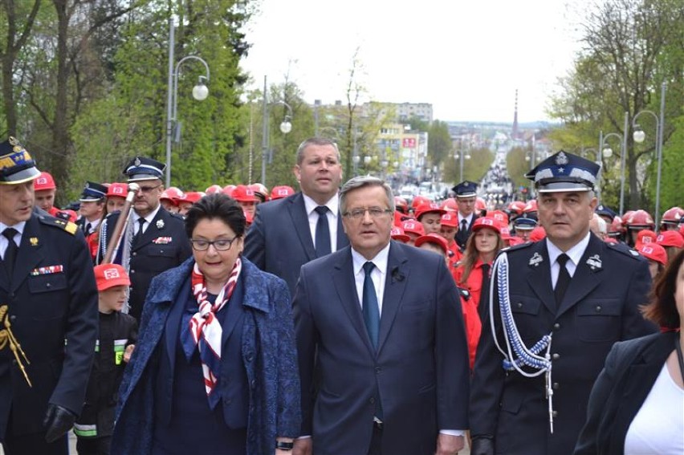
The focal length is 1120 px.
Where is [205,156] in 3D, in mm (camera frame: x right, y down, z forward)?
(-4524, -2349, 37344)

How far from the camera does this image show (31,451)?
6.39 metres

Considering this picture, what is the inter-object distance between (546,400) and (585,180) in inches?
44.1

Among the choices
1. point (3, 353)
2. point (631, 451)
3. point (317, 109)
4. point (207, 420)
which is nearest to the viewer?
point (631, 451)

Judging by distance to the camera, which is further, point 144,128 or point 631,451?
point 144,128

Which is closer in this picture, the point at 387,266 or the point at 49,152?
the point at 387,266

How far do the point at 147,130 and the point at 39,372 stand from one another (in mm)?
27846

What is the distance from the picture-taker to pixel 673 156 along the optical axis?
44.0 meters

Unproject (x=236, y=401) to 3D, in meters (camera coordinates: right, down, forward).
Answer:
(-0.48, 0.80, 5.16)

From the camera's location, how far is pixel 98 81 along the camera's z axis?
4300 centimetres

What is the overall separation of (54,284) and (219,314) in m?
1.57

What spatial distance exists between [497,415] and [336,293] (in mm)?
1018

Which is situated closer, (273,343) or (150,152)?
(273,343)

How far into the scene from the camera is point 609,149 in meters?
52.2

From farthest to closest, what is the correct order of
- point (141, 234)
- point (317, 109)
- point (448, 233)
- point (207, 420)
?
point (317, 109)
point (448, 233)
point (141, 234)
point (207, 420)

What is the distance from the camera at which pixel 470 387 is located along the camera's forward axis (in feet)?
19.1

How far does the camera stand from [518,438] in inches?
217

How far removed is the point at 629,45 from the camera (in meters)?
50.3

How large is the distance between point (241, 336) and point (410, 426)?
103cm

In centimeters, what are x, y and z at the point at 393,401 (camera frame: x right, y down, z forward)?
(26, 87, 558)

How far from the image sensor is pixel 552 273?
5680 millimetres

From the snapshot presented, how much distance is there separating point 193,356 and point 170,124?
25.5m

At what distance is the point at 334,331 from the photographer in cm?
572
